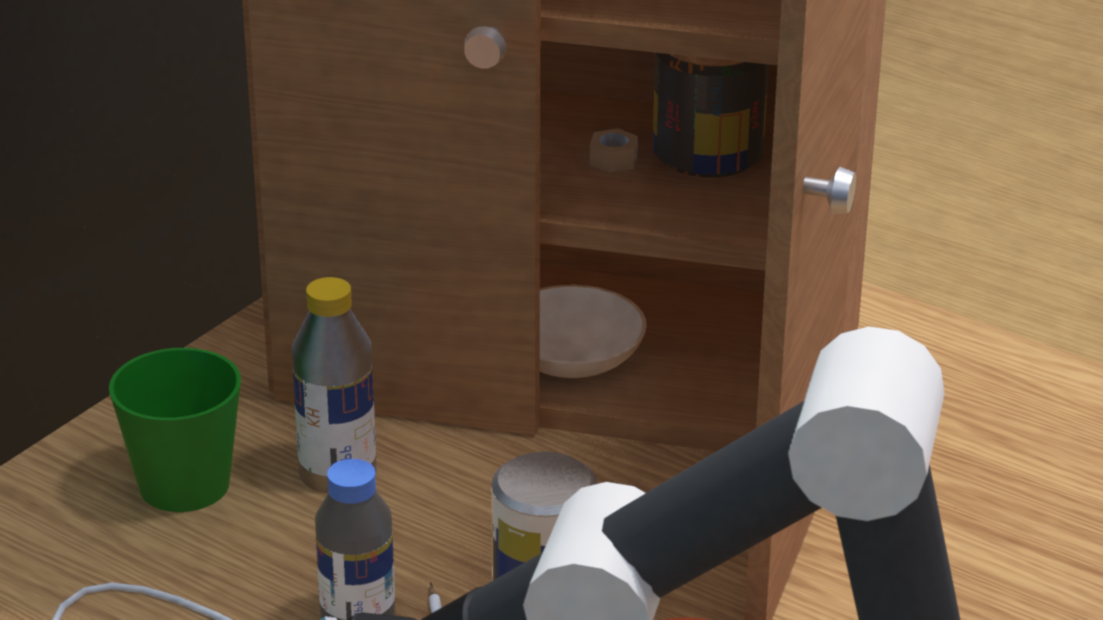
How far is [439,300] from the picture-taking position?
5.659 ft

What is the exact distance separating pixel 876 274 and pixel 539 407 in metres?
1.983

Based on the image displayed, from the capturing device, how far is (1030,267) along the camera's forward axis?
3.707 metres

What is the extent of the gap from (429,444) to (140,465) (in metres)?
0.213

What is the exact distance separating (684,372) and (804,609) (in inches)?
10.43

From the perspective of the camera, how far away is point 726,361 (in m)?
1.826

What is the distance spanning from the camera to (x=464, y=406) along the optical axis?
1.769m

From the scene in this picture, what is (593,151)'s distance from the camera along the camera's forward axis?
1751 millimetres

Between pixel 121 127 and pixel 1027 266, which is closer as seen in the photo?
pixel 121 127

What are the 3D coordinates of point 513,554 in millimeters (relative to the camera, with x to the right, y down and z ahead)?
(-24, 152, 1518)

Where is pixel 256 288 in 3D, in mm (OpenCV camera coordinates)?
(-269, -19, 2230)

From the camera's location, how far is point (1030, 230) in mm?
3802

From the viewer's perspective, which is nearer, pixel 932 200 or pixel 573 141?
pixel 573 141

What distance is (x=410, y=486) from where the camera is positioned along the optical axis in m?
1.719

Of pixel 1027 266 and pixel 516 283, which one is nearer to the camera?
pixel 516 283

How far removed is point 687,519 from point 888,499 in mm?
99

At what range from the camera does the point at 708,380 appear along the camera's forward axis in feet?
5.920
